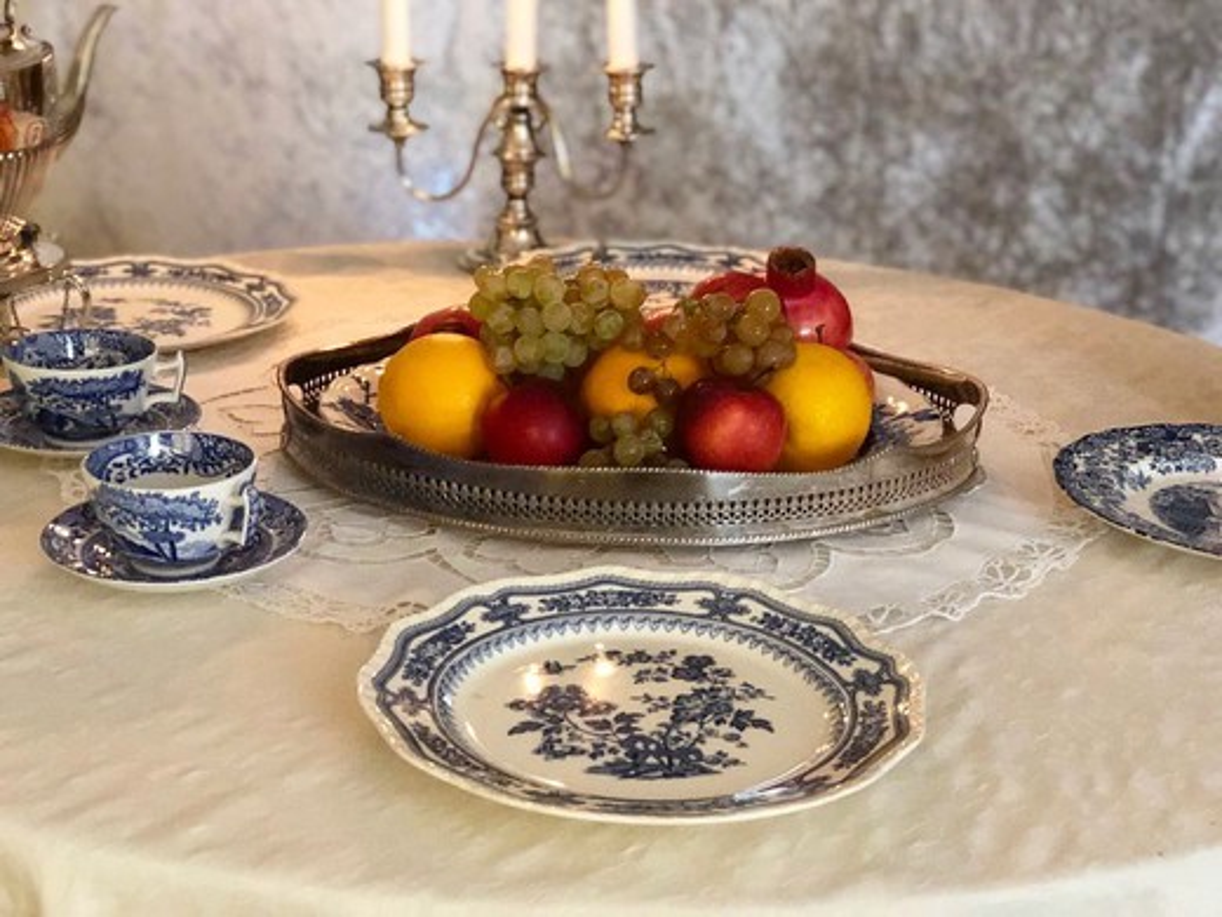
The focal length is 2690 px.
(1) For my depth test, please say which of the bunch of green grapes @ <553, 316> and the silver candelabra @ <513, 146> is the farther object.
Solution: the silver candelabra
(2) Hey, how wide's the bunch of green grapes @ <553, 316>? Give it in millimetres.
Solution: 94 millimetres
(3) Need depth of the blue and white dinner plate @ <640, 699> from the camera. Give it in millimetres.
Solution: 1381 millimetres
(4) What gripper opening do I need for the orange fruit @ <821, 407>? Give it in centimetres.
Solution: 7.3 centimetres
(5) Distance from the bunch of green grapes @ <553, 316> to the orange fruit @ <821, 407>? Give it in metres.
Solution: 0.166 metres
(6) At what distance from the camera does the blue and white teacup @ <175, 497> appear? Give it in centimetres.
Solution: 146.4 centimetres
